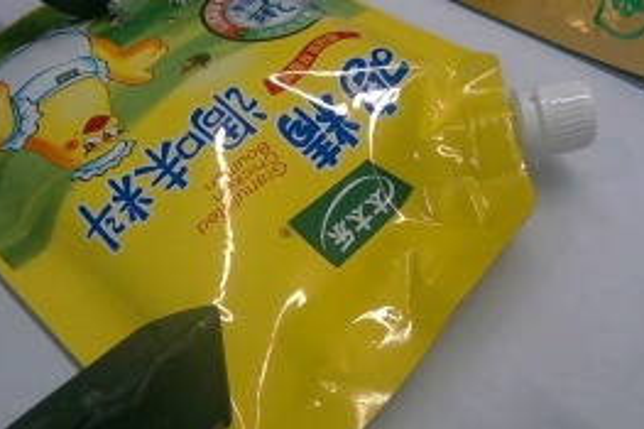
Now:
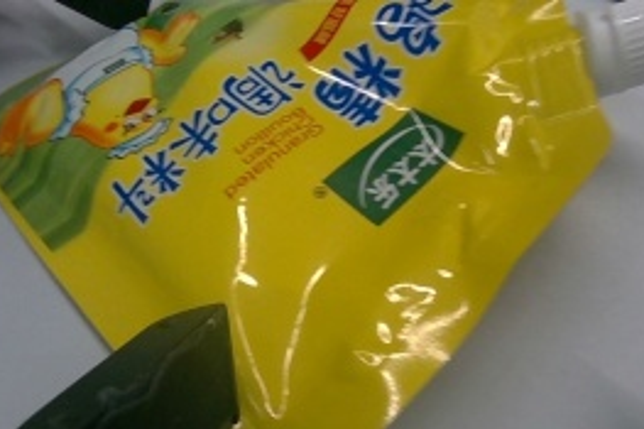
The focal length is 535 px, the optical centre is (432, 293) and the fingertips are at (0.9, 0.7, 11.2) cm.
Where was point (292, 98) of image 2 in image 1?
[257, 130]
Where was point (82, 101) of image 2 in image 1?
[35, 112]
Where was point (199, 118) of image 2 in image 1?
[168, 150]
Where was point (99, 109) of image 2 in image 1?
[55, 123]
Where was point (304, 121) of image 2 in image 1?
[269, 157]
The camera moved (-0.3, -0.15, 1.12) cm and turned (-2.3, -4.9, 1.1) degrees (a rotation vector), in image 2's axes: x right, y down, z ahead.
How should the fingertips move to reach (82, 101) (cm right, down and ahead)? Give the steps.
Same point in image 1: (35, 112)
Lens distortion: small, but the point shifts too little to triangulate reliably
Depth ≈ 15.7 cm
Right of the camera = (x - centre x) * depth / focal length = (82 - 432) * 15.7 / 535 = -10.3 cm
Down from the camera = (y - centre y) * depth / focal length = (101 - 293) * 15.7 / 535 = -5.6 cm
From the fingertips = (right, down, depth) - fingertips = (-10.3, -5.6, 15.7) - (0.9, 0.7, 11.2) = (-11.2, -6.3, 4.5) cm
Between the fingers? no
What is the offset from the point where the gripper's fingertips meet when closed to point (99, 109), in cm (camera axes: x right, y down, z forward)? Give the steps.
Same point in image 1: (55, 123)
Lens distortion: small
With the camera's turn undone = (55, 123) rotated by (2.3, 4.9, -1.1) degrees = (112, 116)
Parallax in x = 112 - 99 = 13 px
Pixels from centre = 112 - 432 = -320 px
Depth = (focal length * move right - pixels from centre * move ahead) / parallax = (535 * (-0.3) - (-320) * 1.12) / 13 = (-160.5 - (-358.4)) / 13 = 197.9 / 13 = 15.2 cm
Right of the camera ≈ -9.6 cm
Down from the camera ≈ -5.3 cm
From the fingertips = (right, down, depth) - fingertips = (-9.6, -5.3, 15.2) - (0.9, 0.7, 11.2) = (-10.5, -6.0, 4.0) cm
Between the fingers? no
